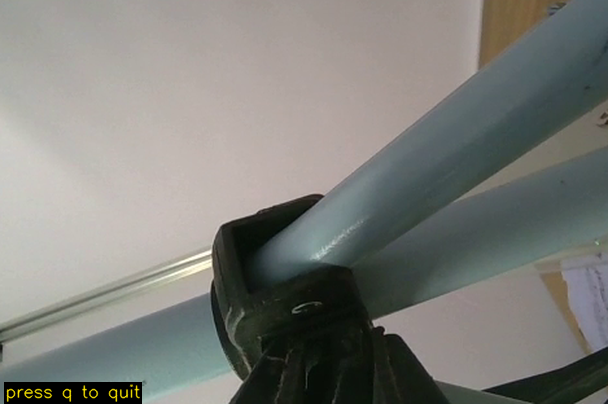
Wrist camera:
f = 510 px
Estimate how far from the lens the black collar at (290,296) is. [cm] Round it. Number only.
9
